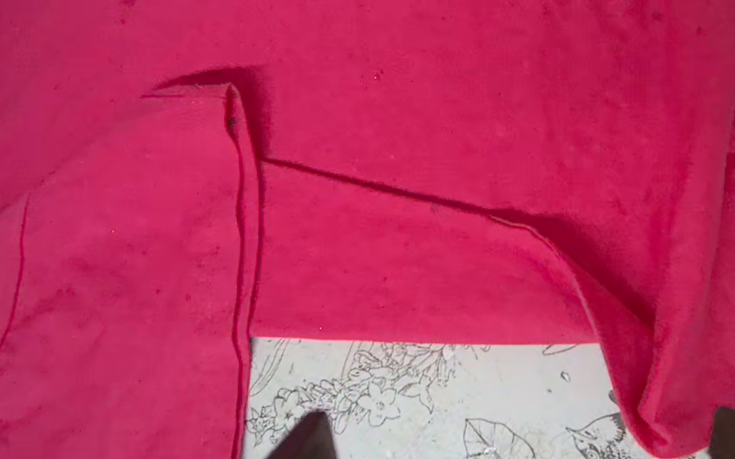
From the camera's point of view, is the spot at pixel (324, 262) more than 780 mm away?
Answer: no
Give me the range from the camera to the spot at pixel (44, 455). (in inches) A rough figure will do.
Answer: The estimated depth of the spot at pixel (44, 455) from the camera is 17 in.
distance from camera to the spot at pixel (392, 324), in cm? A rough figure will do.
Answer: The range from the camera to the spot at pixel (392, 324) is 32 cm.
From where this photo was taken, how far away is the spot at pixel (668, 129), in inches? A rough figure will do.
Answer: In camera coordinates, the spot at pixel (668, 129) has a depth of 10 in.
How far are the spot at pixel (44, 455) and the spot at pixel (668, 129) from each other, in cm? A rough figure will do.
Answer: In the real scene, the spot at pixel (44, 455) and the spot at pixel (668, 129) are separated by 39 cm, point to point.
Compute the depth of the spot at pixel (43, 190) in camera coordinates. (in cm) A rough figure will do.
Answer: The camera is separated from the spot at pixel (43, 190) by 43 cm.
